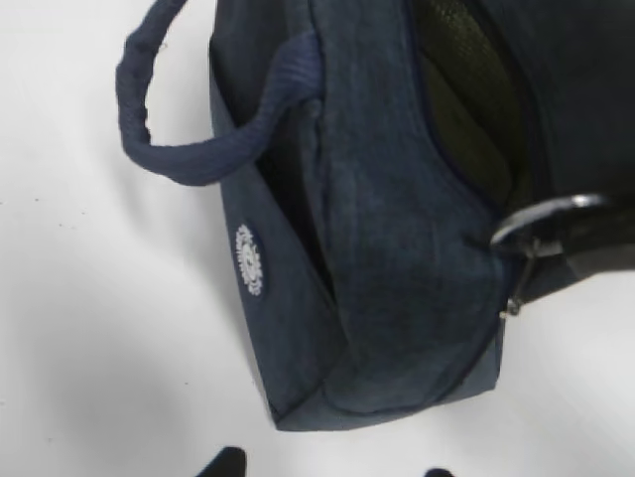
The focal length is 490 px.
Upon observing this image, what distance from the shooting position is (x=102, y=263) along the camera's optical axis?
178 millimetres

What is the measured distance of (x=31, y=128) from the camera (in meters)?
0.198

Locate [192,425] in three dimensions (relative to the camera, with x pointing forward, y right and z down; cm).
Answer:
(16.5, -4.2, 6.8)

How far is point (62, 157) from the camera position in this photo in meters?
0.194

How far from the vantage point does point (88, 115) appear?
203 mm

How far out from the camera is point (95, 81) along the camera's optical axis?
0.687 feet

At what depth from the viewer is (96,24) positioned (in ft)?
0.727

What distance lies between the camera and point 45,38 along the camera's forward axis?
0.710 feet

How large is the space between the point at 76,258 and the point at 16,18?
0.122 metres

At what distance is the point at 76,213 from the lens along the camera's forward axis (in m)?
0.185

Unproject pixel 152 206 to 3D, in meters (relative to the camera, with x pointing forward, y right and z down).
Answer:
(0.188, -0.064, -0.006)

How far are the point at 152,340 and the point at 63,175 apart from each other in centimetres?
7.5

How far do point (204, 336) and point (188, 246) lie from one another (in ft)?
0.111

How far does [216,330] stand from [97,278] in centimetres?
4.7
